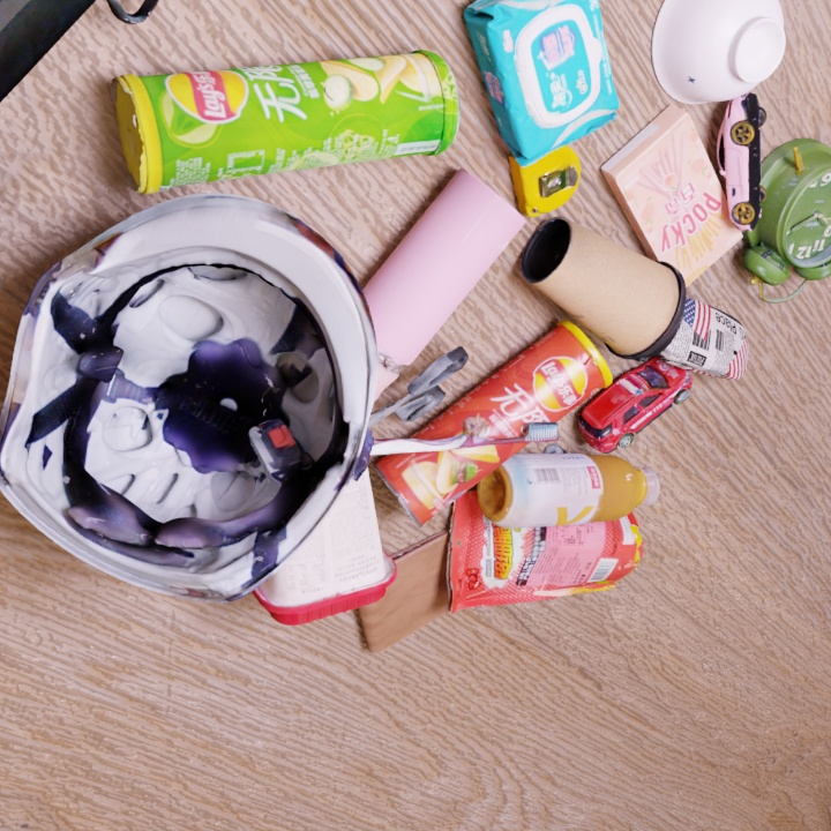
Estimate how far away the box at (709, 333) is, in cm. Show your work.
Edges: (677, 329), (747, 362)
Physical size across the view ≈ 7.4 cm
Size in the image = √((747 − 677)² + (362 − 329)²) = 77 px
Focal length ≈ 1060 px
Distance from the camera = focal length × physical size ÷ size in the image = 1060 × 7.4 ÷ 77 = 101.9 cm
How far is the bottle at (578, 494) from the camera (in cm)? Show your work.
Edges: (476, 490), (658, 490)
Physical size across the view ≈ 17.2 cm
Size in the image = 658 − 476 = 182 px
Distance from the camera = focal length × physical size ÷ size in the image = 1060 × 17.2 ÷ 182 = 100.2 cm
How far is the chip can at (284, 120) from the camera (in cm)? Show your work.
Edges: (118, 135), (456, 89)
Physical size across the view ≈ 22.3 cm
Size in the image = √((456 − 118)² + (135 − 89)²) = 341 px
Distance from the camera = focal length × physical size ÷ size in the image = 1060 × 22.3 ÷ 341 = 69.3 cm
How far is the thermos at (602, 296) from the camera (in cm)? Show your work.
Edges: (520, 256), (675, 329)
Physical size across the view ≈ 14.7 cm
Size in the image = √((675 − 520)² + (329 − 256)²) = 171 px
Distance from the camera = focal length × physical size ÷ size in the image = 1060 × 14.7 ÷ 171 = 91.1 cm
